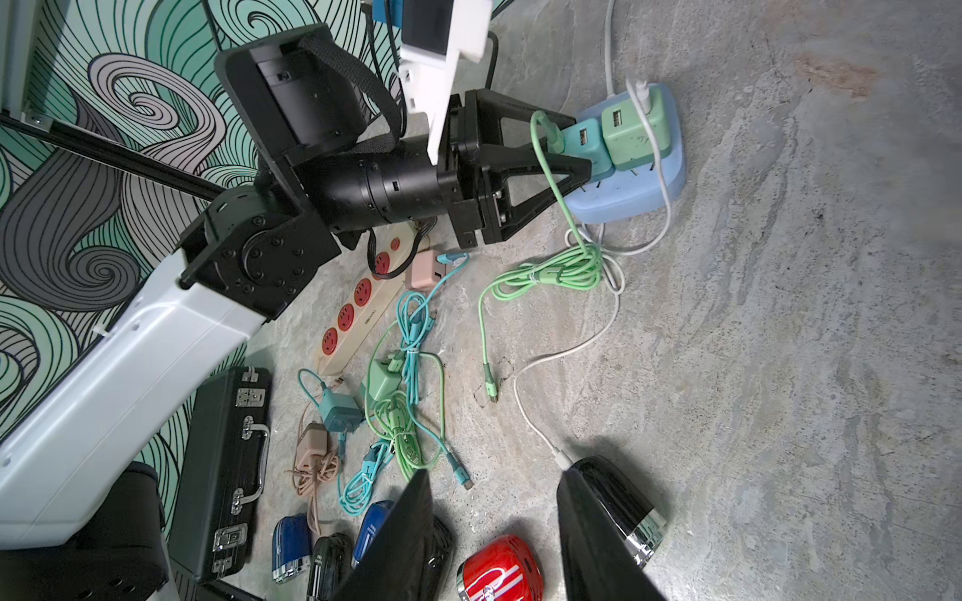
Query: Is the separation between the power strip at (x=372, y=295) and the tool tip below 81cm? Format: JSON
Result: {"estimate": true}
